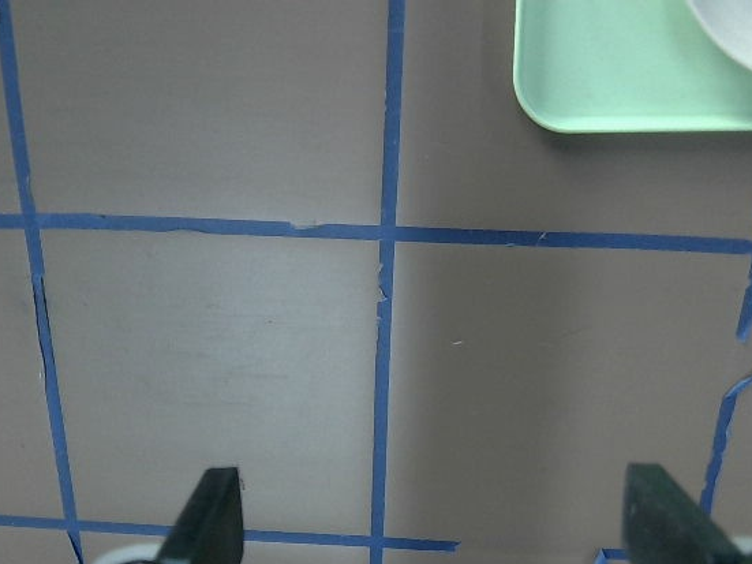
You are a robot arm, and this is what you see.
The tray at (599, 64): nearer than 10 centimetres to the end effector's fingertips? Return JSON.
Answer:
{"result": false}
